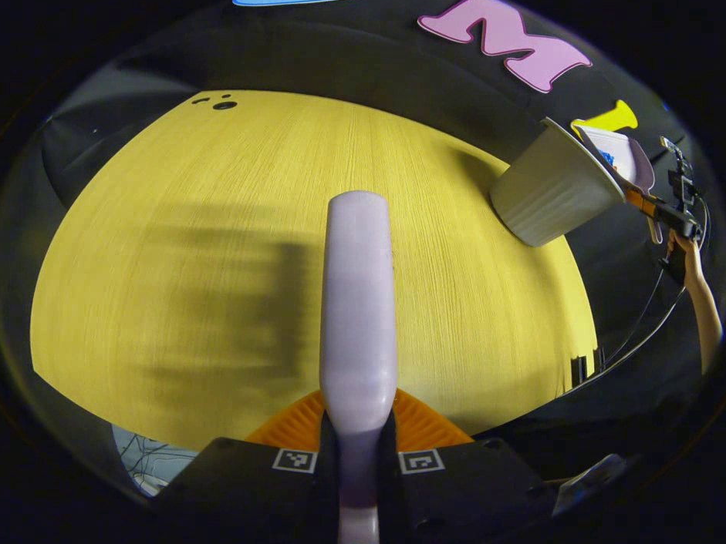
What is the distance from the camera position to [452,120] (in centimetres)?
47.8

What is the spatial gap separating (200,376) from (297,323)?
0.352 ft

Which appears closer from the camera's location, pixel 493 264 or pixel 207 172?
pixel 207 172

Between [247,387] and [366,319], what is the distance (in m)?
0.145

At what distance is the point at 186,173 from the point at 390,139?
364mm

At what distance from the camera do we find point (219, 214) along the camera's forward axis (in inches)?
9.15

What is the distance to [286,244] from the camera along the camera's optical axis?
244 mm

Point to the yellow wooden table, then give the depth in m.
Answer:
[186,250], 0.204 m

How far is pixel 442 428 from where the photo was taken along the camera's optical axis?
0.085 meters

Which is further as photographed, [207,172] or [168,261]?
[207,172]

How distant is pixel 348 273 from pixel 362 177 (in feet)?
0.857

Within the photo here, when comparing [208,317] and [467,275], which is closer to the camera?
[208,317]

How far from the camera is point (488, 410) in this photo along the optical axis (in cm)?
23.6

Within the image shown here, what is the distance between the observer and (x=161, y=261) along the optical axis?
18.9 cm

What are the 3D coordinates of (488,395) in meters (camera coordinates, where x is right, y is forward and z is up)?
(0.160, 0.245, -0.175)

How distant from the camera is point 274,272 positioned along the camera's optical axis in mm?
227

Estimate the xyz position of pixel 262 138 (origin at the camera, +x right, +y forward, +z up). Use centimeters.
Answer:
(-15.3, 30.8, 23.8)

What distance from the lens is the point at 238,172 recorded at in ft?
0.871

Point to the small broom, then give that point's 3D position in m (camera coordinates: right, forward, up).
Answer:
(357, 304), at (-0.002, 0.114, -0.017)
